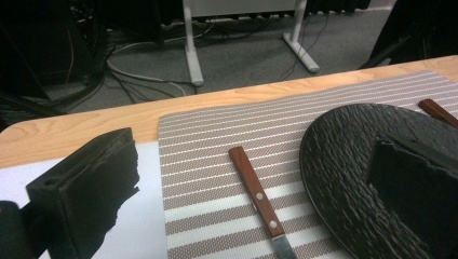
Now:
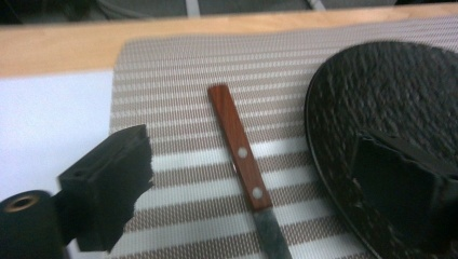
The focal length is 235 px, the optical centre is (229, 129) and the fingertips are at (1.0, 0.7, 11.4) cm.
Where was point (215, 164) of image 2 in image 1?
[240, 206]
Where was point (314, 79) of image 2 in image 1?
[305, 136]
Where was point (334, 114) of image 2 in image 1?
[321, 163]
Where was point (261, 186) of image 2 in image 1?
[275, 219]
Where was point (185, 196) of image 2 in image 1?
[218, 231]
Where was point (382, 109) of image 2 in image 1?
[357, 155]
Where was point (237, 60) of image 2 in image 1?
[246, 125]
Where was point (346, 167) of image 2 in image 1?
[333, 201]
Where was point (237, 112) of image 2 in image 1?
[251, 166]
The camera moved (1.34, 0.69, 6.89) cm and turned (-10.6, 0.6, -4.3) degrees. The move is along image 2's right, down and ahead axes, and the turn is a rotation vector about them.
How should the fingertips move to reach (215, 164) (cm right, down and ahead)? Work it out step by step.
In image 1: (240, 206)
Lens distortion: small
With the camera's turn undone = (240, 206) rotated by (10.6, -0.6, 4.3) degrees = (233, 161)
Parallax in x = 233 - 215 = 18 px
Pixels from centre = 233 - 229 = 4 px
Depth = (focal length * move right - pixels from centre * move ahead) / parallax = (235 * 1.34 - 4 * 6.89) / 18 = (314.9 - 27.56) / 18 = 287.34 / 18 = 16.0 cm
Right of the camera = (x - centre x) * depth / focal length = (215 - 229) * 16.0 / 235 = -1.0 cm
Down from the camera = (y - centre y) * depth / focal length = (164 - 129) * 16.0 / 235 = 2.4 cm
From the fingertips = (right, down, depth) - fingertips = (-1.0, 2.4, 16.0) - (1.0, 0.7, 11.4) = (-2.0, 1.7, 4.6) cm
Between the fingers? no
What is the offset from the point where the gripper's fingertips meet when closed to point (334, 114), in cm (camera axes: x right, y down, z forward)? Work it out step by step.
In image 1: (321, 163)
Lens distortion: small
With the camera's turn undone = (321, 163) rotated by (10.6, -0.6, 4.3) degrees = (316, 126)
Parallax in x = 316 - 334 = -18 px
Pixels from centre = 316 - 229 = 87 px
Depth = (focal length * move right - pixels from centre * move ahead) / parallax = (235 * 1.34 - 87 * 6.89) / (-18) = (314.9 - 599.43) / (-18) = -284.53 / (-18) = 15.8 cm
Right of the camera = (x - centre x) * depth / focal length = (334 - 229) * 15.8 / 235 = 7.1 cm
Down from the camera = (y - centre y) * depth / focal length = (114 - 129) * 15.8 / 235 = -1.0 cm
From the fingertips = (right, down, depth) - fingertips = (7.1, -1.0, 15.8) - (1.0, 0.7, 11.4) = (6.1, -1.7, 4.4) cm
Between the fingers? no
